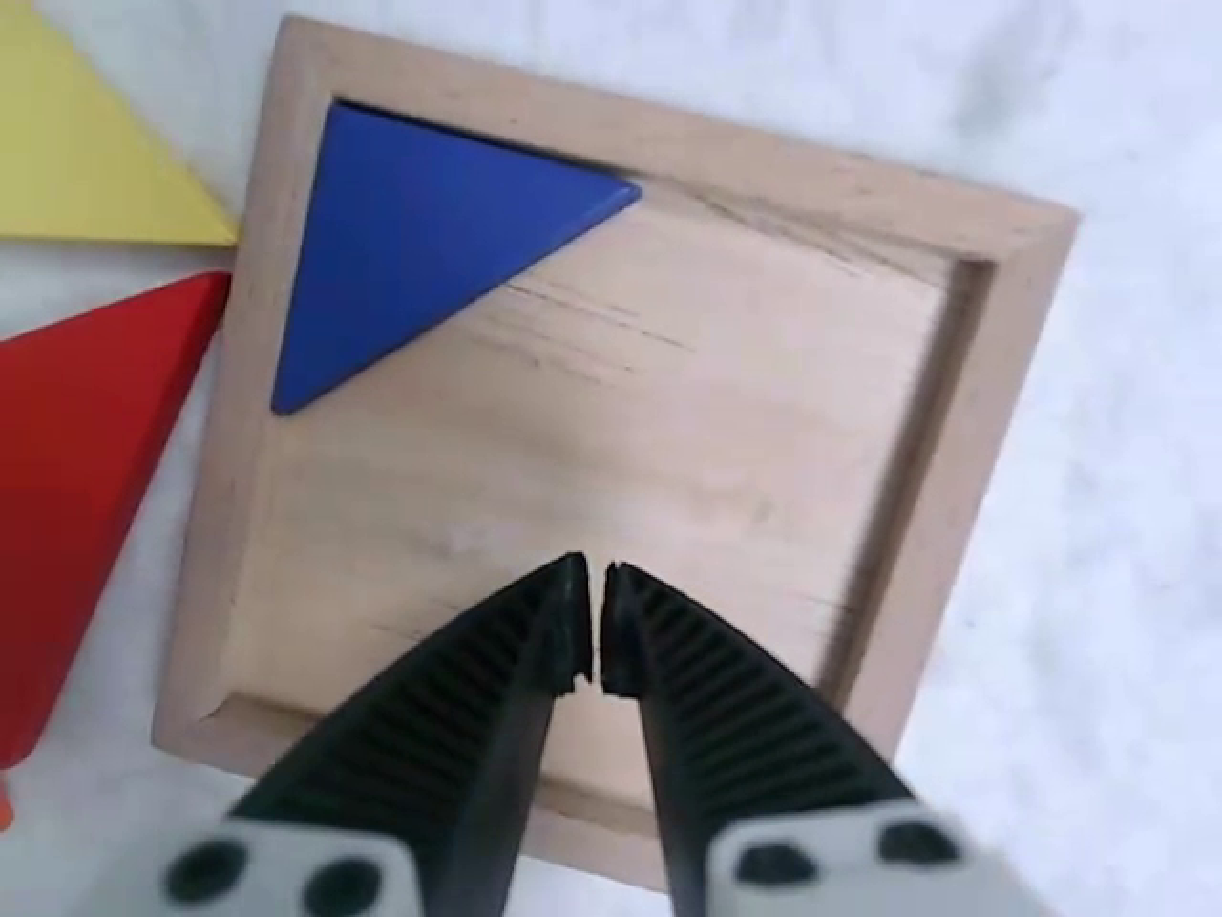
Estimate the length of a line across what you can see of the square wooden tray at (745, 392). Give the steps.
Actual size ~ 12.4 cm
Edge pixels: (217, 381), (957, 564)
Size in the image = sqrt((957 - 217)**2 + (564 - 381)**2) = 762 px
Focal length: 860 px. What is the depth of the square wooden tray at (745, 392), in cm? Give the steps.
Distance = focal length * actual size / size in the image = 860 * 12.4 / 762 = 14.0 cm
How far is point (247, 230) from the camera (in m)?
0.14
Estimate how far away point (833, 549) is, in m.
0.14
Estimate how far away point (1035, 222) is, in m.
0.13
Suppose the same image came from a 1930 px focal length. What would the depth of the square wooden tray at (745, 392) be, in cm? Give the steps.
Distance = focal length * actual size / size in the image = 1930 * 12.4 / 762 = 31.4 cm
